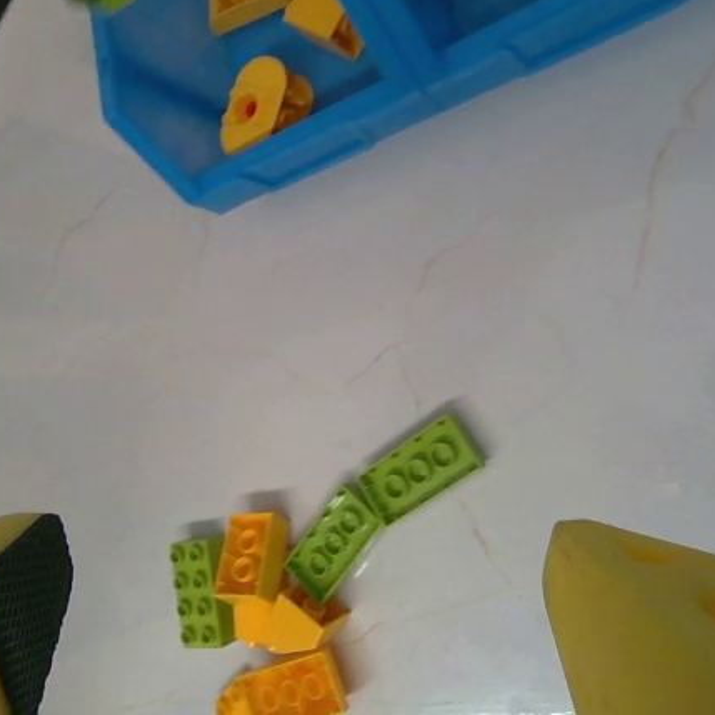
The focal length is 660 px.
[request] The green brick at 437,457 width, in millimeters? Digits only.
[reply] 31
[request] how far away is the blue tray at 449,39 from the camera in this shot
[millimeters] Digits only.
[reply] 328
